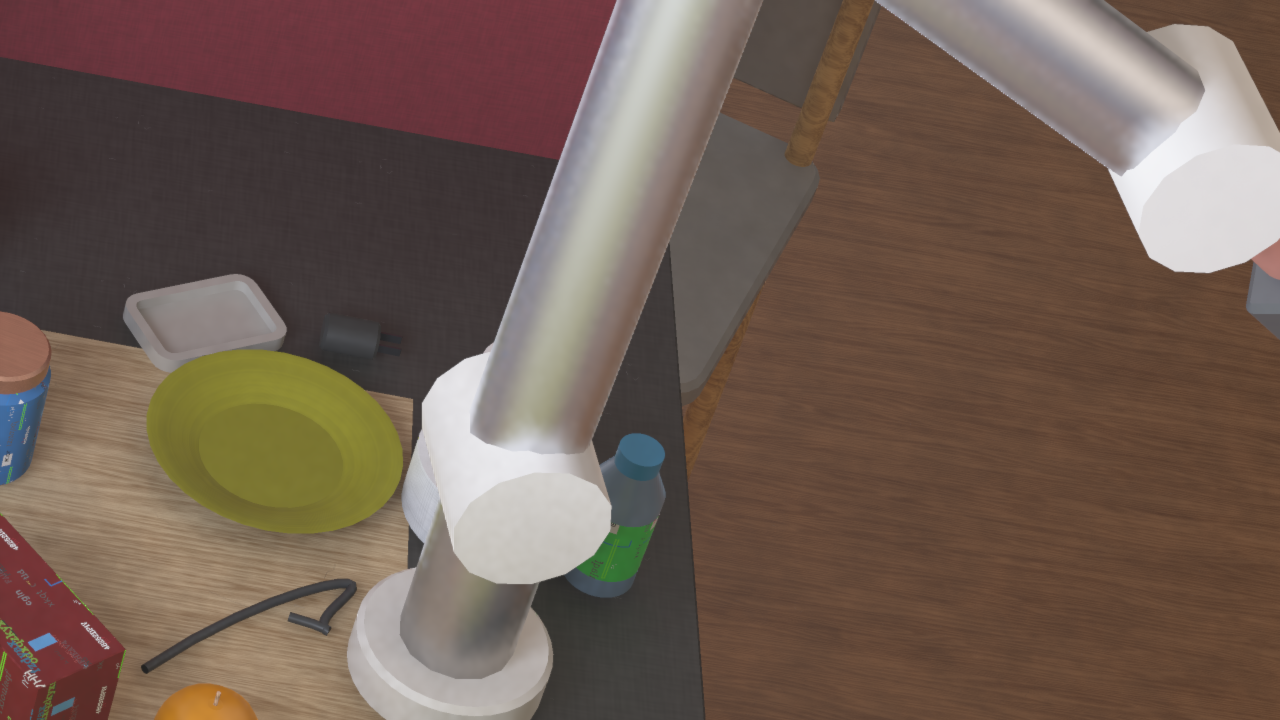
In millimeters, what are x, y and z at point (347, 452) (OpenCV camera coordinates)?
(-193, 61, 2524)

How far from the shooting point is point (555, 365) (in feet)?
7.185

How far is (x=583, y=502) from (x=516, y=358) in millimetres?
104

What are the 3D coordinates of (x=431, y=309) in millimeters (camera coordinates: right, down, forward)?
(-145, -35, 2662)

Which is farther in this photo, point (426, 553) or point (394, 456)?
point (394, 456)

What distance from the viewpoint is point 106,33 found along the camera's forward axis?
107.37 inches

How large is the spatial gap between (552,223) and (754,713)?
1723 millimetres

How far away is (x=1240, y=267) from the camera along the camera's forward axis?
457.5cm

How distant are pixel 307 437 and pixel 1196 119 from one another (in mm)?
696

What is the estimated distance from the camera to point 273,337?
101.53 inches

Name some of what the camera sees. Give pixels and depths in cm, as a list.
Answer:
- plate [274,441]: 251.6 cm

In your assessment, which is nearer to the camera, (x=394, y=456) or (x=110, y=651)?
(x=110, y=651)

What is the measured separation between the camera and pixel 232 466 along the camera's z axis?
8.163ft

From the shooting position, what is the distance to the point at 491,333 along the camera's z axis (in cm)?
266.0

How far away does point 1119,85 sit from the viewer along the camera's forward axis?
6.842ft

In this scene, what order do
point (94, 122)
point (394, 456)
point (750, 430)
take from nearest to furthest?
point (394, 456) → point (94, 122) → point (750, 430)

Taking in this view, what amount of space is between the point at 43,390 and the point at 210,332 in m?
0.214

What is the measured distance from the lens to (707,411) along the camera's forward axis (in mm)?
3925
